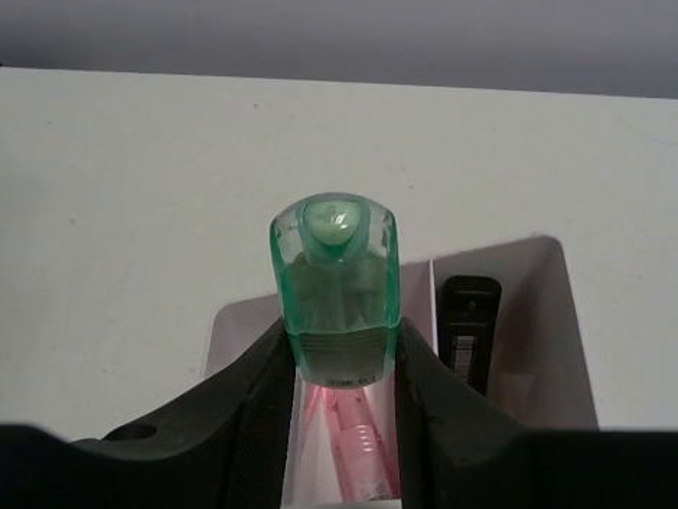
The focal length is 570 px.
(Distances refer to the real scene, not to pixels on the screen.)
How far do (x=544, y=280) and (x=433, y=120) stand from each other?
0.25m

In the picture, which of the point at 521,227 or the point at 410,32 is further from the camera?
the point at 410,32

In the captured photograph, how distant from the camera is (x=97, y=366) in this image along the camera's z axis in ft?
1.08

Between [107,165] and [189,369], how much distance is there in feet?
0.59

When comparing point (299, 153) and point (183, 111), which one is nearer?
point (299, 153)

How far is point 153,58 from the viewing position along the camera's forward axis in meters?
0.51

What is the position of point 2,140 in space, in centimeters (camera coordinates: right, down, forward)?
(-25.2, -8.5, 43.6)

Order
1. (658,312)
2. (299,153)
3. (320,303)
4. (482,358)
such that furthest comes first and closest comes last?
1. (299,153)
2. (658,312)
3. (482,358)
4. (320,303)

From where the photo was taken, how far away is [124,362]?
33.0 centimetres

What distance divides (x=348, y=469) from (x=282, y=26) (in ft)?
1.18

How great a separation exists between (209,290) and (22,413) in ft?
0.40

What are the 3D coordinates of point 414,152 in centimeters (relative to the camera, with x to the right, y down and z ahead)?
(5.7, -7.7, 42.3)

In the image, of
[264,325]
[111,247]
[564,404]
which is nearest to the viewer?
[564,404]

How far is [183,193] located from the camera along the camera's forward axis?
0.40 meters

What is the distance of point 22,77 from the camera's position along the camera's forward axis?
1.566 feet

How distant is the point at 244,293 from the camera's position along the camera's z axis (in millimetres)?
355

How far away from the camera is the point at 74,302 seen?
0.35m

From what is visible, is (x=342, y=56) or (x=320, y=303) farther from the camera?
(x=342, y=56)

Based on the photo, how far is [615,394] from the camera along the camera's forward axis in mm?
312

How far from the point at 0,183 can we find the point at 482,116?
14.16 inches

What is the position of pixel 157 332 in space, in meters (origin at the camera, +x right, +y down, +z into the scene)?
(-0.107, 0.047, 0.341)

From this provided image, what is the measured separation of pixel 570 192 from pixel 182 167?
0.922 feet

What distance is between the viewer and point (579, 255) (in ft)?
1.21
